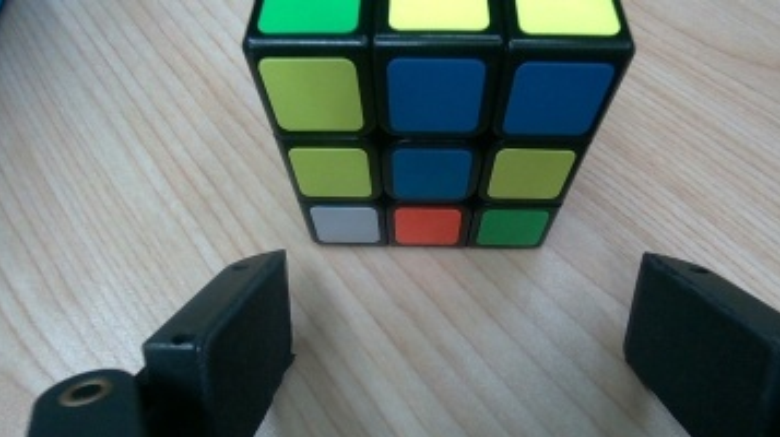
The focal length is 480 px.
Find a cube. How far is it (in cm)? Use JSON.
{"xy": [438, 121], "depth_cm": 7.7}
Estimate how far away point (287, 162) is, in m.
0.083
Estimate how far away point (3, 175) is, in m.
0.125
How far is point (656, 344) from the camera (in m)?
0.083
